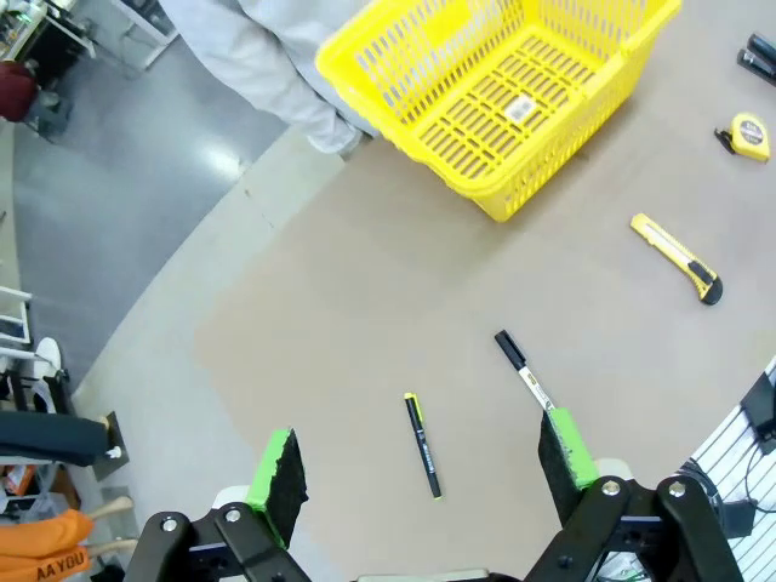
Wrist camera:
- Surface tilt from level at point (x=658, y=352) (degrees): 0°
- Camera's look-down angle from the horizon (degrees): 67°
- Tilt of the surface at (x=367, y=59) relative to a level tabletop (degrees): 85°
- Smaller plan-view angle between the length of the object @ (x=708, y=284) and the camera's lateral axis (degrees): 45°
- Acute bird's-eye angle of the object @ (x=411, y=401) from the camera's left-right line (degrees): 75°
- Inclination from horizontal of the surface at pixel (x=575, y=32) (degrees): 83°
